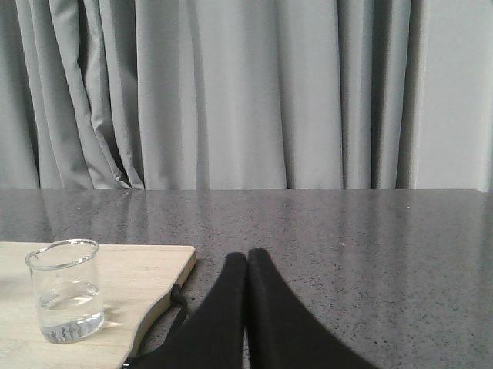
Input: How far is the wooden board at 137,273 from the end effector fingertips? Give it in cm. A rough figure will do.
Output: 29
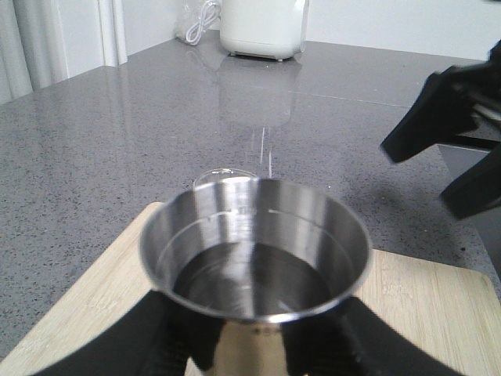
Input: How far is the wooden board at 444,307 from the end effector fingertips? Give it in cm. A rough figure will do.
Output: 20
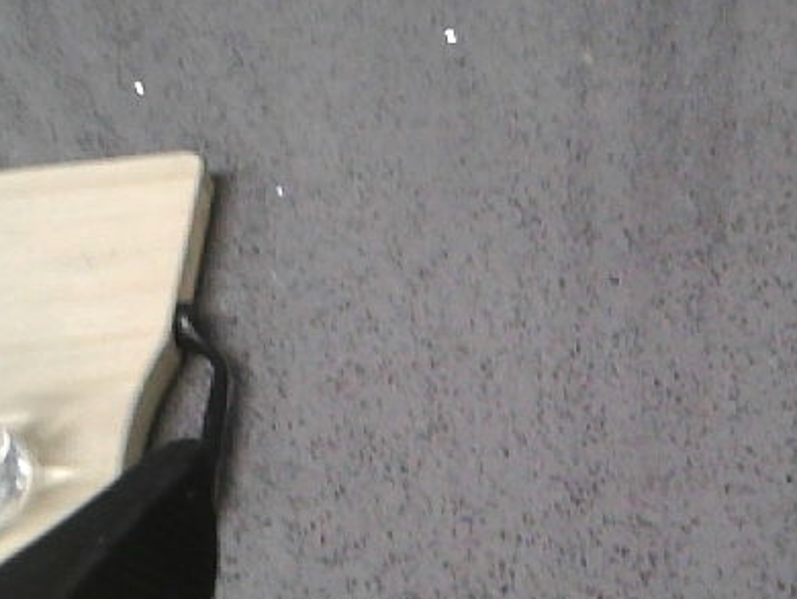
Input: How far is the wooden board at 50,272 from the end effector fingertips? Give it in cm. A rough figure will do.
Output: 33
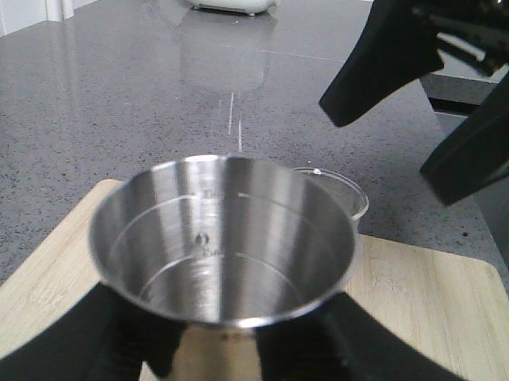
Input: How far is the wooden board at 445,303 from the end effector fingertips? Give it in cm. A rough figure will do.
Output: 20
